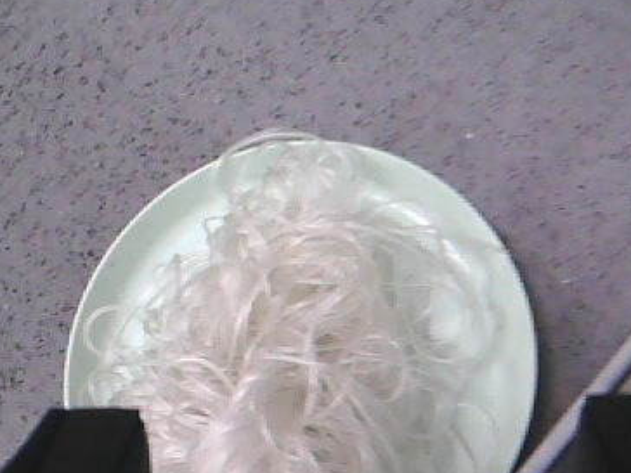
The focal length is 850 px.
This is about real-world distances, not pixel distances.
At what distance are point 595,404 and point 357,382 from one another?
0.188 meters

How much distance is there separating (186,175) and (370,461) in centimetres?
16.5

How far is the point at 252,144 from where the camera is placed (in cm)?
38.7

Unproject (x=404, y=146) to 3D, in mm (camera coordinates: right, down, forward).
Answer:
(40, -40, 377)

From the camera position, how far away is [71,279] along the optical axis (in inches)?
14.80

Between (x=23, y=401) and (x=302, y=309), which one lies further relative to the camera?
(x=23, y=401)

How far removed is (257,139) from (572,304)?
0.155 metres

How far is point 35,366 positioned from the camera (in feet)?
1.194

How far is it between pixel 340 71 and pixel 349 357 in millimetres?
158

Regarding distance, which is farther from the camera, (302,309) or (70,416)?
(302,309)

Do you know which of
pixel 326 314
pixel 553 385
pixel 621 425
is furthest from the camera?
pixel 553 385

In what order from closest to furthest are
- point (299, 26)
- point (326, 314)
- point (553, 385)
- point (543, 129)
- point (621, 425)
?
point (621, 425) → point (326, 314) → point (553, 385) → point (543, 129) → point (299, 26)

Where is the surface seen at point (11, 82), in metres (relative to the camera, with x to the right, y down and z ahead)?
(-0.144, -0.073, 0.412)

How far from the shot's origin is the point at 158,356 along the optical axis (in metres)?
0.317

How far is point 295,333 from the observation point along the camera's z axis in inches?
11.37

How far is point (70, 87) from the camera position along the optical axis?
40.8 cm

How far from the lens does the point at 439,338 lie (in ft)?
1.030

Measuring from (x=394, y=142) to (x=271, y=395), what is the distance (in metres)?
0.145

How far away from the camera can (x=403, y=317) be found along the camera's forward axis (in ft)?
0.996

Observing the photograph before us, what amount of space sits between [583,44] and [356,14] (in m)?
0.105

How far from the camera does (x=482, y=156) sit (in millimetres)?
371

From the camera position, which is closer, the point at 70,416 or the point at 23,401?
the point at 70,416

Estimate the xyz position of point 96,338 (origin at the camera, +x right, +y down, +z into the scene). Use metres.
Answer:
(-0.088, 0.041, 0.349)
